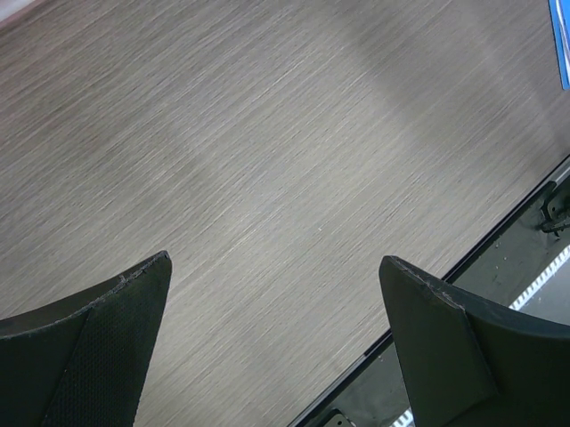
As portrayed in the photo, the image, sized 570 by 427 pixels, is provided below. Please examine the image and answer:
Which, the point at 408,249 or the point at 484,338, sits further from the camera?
the point at 408,249

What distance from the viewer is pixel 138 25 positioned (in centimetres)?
31.0

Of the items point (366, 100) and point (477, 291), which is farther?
point (477, 291)

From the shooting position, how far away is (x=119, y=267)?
338 millimetres

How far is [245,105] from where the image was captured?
35.1 centimetres

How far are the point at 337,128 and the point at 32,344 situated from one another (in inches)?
14.15

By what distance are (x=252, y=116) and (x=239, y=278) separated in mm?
172

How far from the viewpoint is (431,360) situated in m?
0.100

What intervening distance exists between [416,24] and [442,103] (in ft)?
0.317

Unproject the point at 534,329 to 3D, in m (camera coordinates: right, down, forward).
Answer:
(0.048, 0.022, 0.067)

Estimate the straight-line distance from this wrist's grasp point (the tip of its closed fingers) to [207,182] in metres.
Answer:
0.222

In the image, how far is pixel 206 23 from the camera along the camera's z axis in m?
0.327

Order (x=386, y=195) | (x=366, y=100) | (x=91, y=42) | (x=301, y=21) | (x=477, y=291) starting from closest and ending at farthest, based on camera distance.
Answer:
(x=91, y=42), (x=301, y=21), (x=366, y=100), (x=386, y=195), (x=477, y=291)

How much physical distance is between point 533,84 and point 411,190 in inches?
9.19

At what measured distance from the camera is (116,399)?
0.098 metres

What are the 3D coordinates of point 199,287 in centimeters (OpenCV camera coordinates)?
(-9.1, 7.6, 36.7)

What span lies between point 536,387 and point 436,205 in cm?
41.8

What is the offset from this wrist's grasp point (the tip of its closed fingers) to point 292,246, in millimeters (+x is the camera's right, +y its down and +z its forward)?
(11, 17, 244)

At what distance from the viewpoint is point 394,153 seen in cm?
41.6

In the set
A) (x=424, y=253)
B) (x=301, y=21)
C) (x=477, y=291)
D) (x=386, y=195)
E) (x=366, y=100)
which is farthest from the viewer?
(x=477, y=291)

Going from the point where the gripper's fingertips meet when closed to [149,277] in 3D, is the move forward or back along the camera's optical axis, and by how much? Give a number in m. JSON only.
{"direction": "back", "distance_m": 0.026}

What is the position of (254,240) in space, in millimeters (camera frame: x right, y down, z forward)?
(-34, 27, 378)

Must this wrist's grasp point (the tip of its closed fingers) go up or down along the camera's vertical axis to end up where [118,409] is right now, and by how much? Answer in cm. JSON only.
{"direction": "down", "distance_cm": 3.8}

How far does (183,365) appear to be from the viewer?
37.5 centimetres

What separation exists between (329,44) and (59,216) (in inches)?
12.46

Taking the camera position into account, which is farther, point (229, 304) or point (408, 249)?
point (408, 249)

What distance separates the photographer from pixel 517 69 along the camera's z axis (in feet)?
1.493
